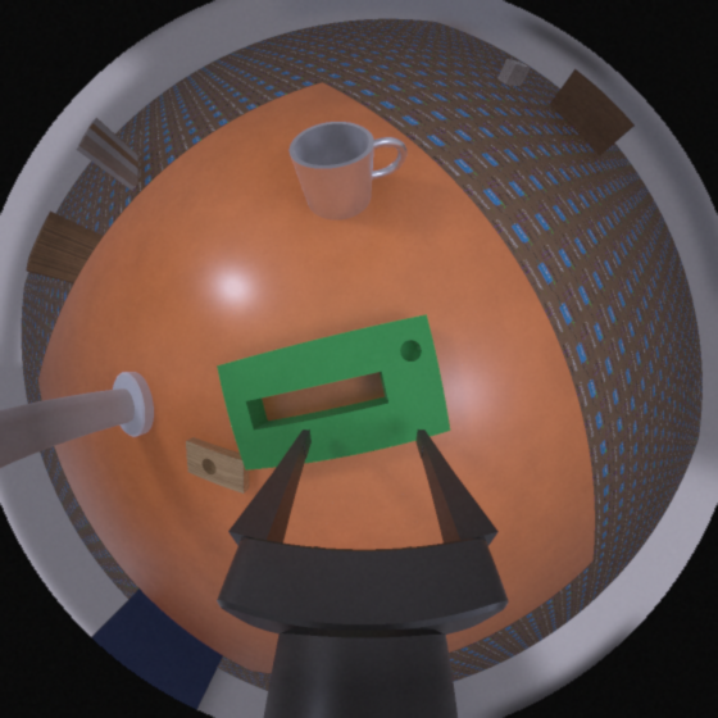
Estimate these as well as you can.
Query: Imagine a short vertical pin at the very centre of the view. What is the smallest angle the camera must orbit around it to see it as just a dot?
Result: 1°
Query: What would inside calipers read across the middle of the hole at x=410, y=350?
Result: 18mm
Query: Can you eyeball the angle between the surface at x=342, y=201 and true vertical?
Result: 0°
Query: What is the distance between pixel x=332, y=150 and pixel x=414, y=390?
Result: 256mm
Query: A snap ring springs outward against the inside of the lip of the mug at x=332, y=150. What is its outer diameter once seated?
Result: 66mm
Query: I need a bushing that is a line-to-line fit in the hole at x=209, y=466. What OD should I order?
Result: 20mm
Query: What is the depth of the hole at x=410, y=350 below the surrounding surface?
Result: 13mm
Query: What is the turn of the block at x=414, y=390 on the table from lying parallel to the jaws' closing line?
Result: 13°
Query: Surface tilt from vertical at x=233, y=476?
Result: 90°
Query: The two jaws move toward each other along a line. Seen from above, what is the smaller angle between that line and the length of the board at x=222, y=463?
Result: 9°
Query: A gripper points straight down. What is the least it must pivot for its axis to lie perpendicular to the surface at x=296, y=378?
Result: 0°
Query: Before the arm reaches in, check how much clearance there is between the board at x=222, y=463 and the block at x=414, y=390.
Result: 12mm
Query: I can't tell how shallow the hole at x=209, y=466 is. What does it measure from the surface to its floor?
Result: 12mm
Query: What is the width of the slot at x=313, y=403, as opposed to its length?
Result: 27mm
